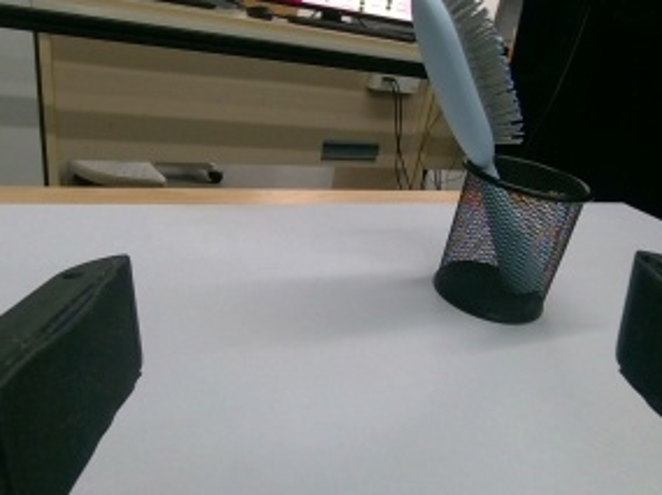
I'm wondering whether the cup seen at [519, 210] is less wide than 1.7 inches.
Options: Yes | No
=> No
